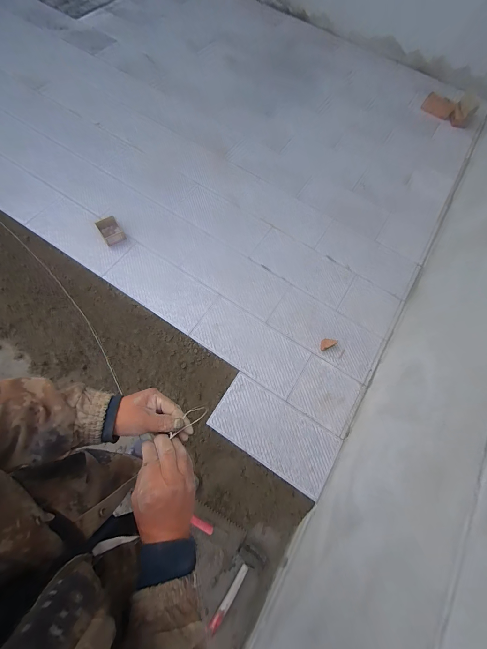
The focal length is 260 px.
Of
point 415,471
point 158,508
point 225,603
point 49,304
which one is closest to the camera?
point 158,508

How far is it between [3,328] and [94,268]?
0.625 m

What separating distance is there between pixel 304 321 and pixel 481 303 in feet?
2.434

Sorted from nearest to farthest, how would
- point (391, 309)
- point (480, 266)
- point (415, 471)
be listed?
point (415, 471) → point (480, 266) → point (391, 309)

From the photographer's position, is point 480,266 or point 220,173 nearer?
point 480,266

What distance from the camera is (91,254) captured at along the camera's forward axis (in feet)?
5.111

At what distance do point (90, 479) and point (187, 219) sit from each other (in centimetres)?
167.5

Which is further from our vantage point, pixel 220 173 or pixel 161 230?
pixel 220 173

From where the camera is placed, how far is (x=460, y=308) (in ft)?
3.810

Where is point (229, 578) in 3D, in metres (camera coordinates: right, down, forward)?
(-0.065, 1.125, 1.183)

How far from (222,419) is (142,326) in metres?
0.660

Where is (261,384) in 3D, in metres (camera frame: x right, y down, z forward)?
(0.088, 0.312, 1.393)

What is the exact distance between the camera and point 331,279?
1663mm

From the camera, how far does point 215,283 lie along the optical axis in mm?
1576

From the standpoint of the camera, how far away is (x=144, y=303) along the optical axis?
147.9 centimetres

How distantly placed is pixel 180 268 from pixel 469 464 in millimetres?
1483

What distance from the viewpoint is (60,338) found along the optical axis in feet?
4.657

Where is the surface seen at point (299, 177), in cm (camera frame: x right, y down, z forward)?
(40.5, -108.8, 195.8)

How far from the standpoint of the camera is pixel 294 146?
6.668 ft

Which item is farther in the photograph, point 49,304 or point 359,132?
point 359,132

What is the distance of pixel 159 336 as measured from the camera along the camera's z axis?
1.428 m

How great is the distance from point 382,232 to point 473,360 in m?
1.251

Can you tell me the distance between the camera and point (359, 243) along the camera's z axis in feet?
5.920
